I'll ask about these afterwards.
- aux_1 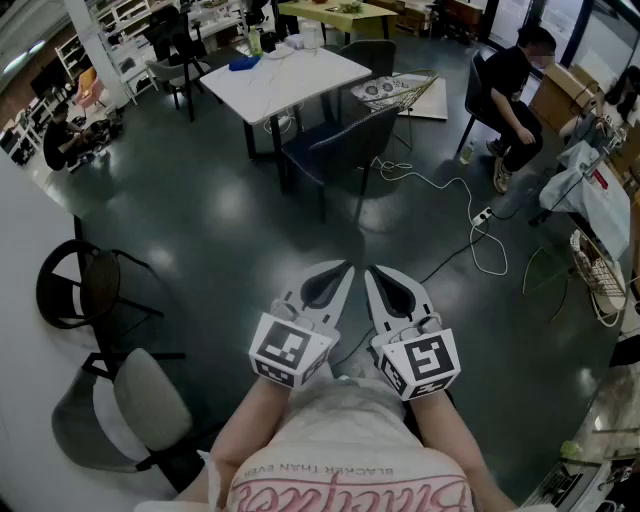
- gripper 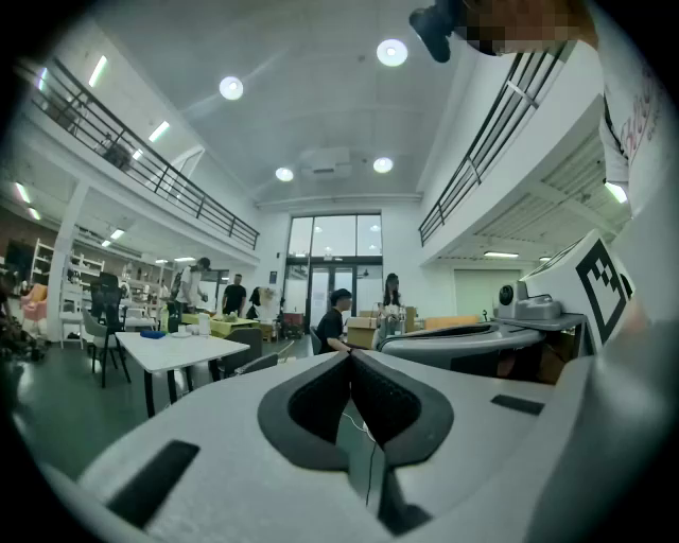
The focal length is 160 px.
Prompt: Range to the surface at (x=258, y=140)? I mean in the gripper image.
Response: 3.38 metres

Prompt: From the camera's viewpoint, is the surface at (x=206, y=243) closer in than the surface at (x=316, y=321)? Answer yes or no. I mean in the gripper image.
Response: yes

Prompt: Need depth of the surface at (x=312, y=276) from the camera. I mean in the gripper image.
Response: 5.52 metres

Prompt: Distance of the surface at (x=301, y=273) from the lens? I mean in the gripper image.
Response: 5.52 metres

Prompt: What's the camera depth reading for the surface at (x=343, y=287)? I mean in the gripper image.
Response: 5.30 metres

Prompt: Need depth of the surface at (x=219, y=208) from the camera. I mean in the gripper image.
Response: 3.78 metres

